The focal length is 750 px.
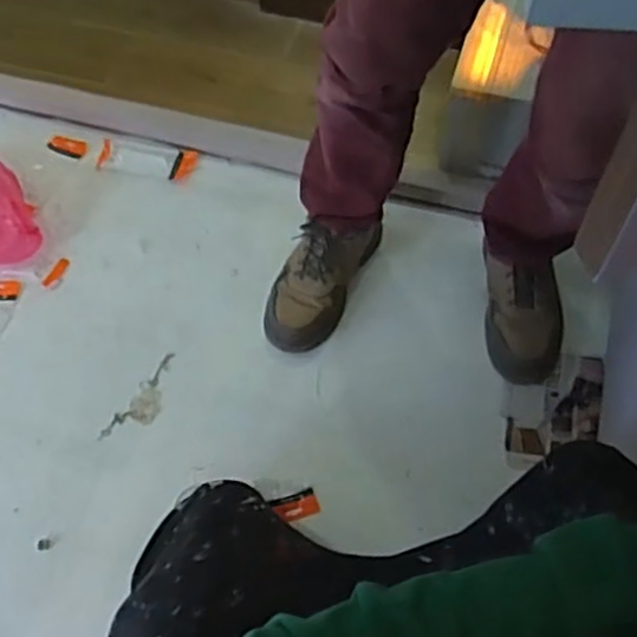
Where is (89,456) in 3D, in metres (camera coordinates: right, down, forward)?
(-0.318, 0.192, 1.037)

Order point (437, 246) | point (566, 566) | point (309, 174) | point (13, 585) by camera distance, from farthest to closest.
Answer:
1. point (437, 246)
2. point (309, 174)
3. point (13, 585)
4. point (566, 566)

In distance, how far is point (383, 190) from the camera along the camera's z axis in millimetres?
1002

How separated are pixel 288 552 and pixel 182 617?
120 mm

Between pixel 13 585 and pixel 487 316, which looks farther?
pixel 487 316

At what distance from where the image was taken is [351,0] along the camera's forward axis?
715 mm

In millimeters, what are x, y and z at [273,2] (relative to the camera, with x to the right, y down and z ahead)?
(-117, -828, 2043)

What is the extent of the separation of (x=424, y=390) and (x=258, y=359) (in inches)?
9.83

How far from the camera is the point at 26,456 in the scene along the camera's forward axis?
40.63 inches

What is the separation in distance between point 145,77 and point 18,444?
1.135 m

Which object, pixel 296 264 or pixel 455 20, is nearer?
pixel 455 20

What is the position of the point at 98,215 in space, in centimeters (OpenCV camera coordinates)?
(-36.3, -16.8, 126.3)

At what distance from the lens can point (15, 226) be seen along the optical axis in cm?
117.2

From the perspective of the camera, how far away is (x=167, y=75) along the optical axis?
1.878 meters

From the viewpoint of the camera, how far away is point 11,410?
1072mm

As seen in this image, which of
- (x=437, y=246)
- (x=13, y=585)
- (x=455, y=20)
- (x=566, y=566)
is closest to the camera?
(x=566, y=566)

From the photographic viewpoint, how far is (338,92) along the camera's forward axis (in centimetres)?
82.3

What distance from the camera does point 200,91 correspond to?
1.846m

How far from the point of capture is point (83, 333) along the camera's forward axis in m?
1.142

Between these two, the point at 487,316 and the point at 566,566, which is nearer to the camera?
the point at 566,566

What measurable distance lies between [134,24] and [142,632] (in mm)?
1794

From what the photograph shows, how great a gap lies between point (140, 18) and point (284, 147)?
104.2 centimetres

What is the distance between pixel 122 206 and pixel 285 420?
481 millimetres
